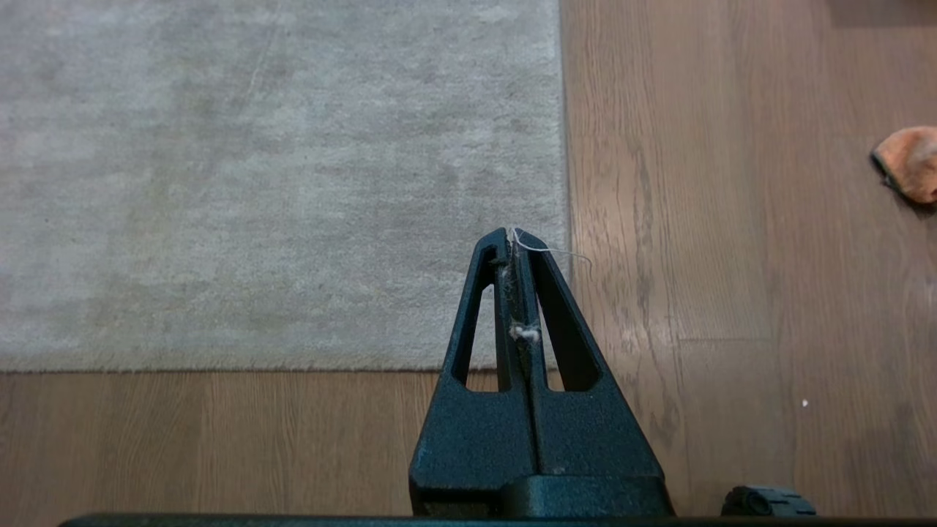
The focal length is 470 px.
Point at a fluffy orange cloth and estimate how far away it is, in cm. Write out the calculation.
Pixel: (905, 152)
Edges: (904, 129), (904, 195)
Apparent span = 195 - 129 = 66 px
Actual span ≈ 9.4 cm
Depth = focal length × actual span / apparent span = 470 × 9.4 / 66 = 66.9 cm
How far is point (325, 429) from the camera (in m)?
0.63
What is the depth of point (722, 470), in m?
0.60
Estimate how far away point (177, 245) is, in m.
0.67
